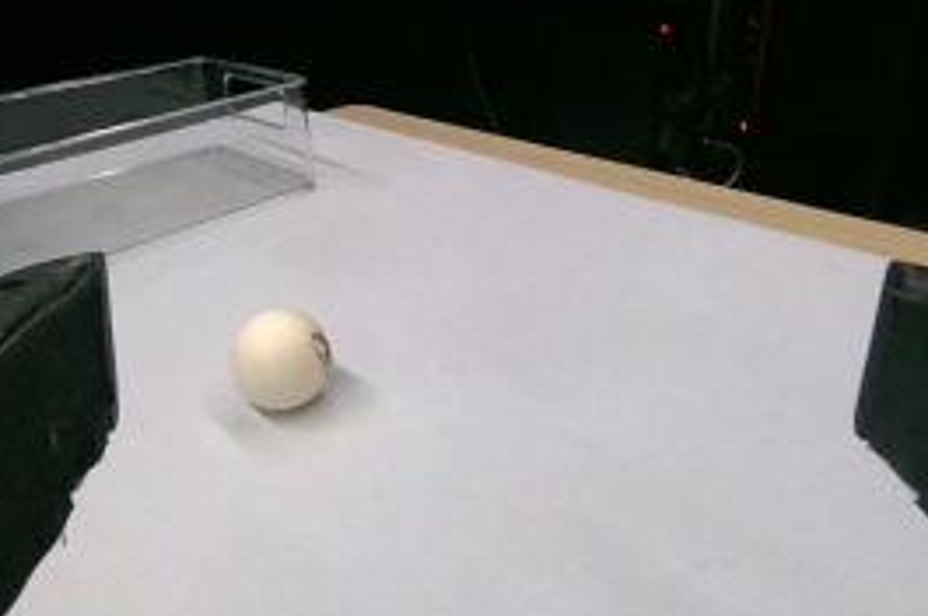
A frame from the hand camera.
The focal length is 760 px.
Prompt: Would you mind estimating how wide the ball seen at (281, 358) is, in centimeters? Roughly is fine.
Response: Best guess: 4 centimeters.

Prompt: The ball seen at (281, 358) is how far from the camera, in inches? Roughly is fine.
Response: It's about 11 inches away.

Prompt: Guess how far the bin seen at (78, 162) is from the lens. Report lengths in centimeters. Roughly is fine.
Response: 42 centimeters, roughly.

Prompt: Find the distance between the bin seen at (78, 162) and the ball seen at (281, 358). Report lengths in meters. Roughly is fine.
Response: ~0.21 meters

